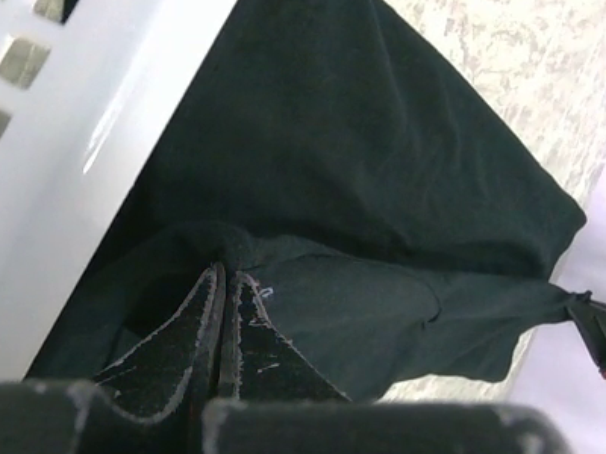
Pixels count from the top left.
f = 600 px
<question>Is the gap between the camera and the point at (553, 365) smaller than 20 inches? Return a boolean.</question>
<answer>False</answer>
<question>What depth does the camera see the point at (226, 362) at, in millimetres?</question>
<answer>Around 90 millimetres.</answer>
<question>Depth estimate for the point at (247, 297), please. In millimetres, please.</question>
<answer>Approximately 122 millimetres.</answer>
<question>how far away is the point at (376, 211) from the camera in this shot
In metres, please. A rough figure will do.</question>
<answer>About 0.35 metres from the camera.</answer>
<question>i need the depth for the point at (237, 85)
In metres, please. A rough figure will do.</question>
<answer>Its depth is about 0.22 metres.</answer>
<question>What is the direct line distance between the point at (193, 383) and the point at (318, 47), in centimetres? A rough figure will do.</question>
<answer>approx 20 centimetres</answer>
